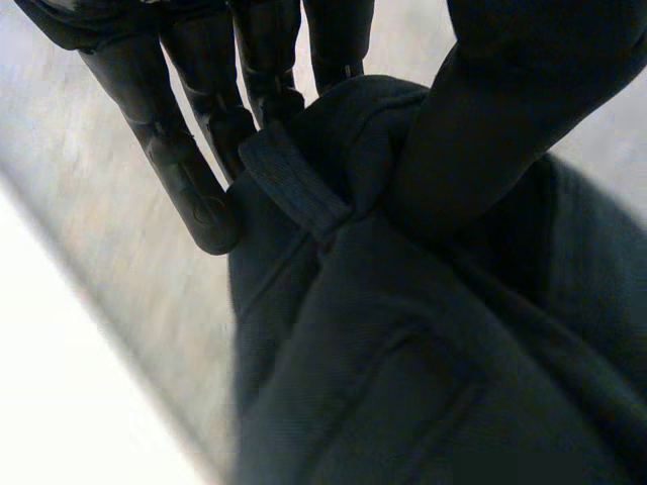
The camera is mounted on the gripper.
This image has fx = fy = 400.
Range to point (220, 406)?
525 mm.

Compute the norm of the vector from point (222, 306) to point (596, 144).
531 mm.

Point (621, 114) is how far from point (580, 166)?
83 mm.

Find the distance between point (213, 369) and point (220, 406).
50 mm.

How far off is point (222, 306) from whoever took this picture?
537 mm.

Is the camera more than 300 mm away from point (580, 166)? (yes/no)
Yes.

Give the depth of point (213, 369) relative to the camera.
528 mm.

